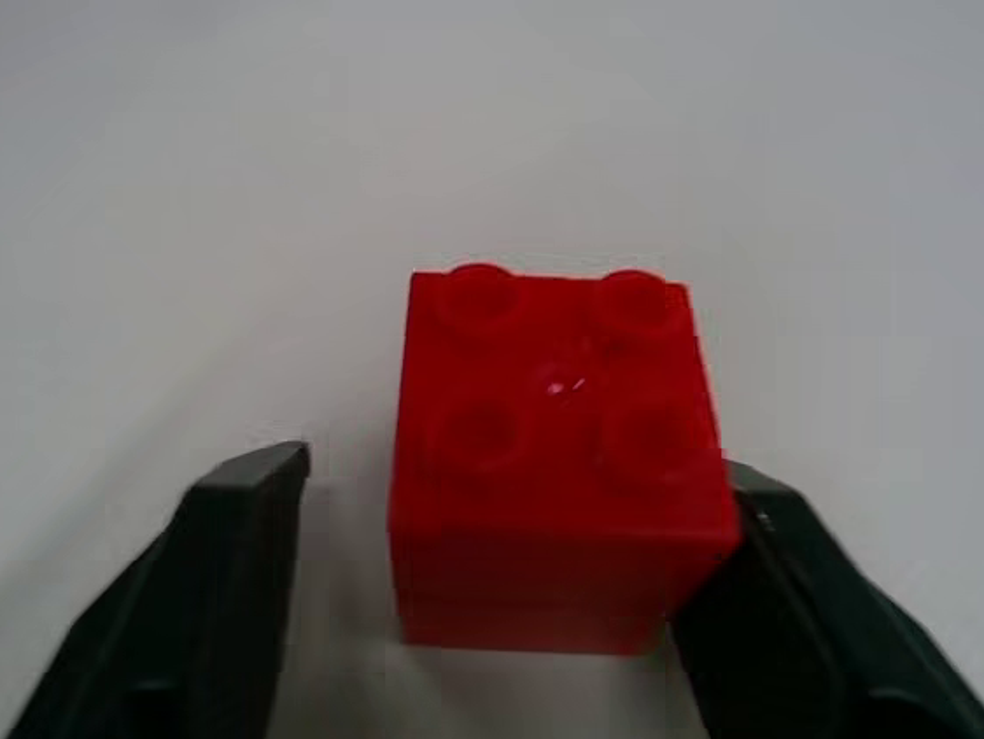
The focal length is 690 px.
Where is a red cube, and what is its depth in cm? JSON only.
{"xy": [564, 508], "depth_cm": 6.4}
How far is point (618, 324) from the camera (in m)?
0.075
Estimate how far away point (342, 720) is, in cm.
8.7
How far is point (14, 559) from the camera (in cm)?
9.9
